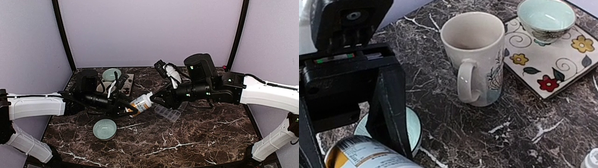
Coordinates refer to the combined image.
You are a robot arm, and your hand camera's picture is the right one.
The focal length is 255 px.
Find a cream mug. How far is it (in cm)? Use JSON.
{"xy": [473, 54], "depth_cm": 32.1}
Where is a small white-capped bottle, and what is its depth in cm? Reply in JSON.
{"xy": [594, 159], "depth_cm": 28.1}
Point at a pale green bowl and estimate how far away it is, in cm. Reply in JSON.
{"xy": [546, 15], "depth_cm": 45.7}
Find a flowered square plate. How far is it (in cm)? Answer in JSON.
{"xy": [560, 58], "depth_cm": 43.5}
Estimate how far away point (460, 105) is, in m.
0.445
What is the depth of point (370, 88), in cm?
19.1
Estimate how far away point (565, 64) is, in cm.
42.3
